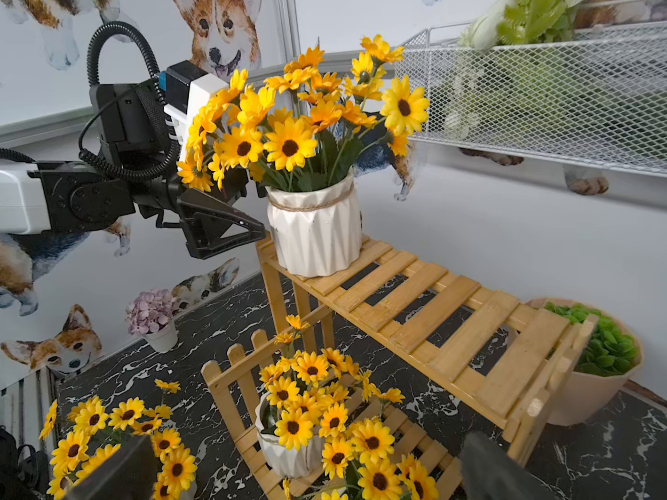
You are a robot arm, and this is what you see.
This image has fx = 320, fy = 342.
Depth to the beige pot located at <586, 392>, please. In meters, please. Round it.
approximately 0.38 meters
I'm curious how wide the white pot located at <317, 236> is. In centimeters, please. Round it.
approximately 9 centimeters
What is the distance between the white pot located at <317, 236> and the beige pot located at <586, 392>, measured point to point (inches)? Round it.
approximately 15 inches
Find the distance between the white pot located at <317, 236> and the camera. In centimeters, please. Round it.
approximately 29 centimeters
